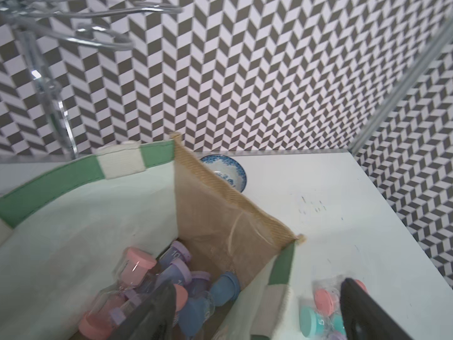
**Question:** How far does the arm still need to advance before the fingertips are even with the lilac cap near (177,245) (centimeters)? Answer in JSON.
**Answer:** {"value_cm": 20.0}

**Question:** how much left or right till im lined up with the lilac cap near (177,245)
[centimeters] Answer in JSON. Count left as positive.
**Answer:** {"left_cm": 11.5}

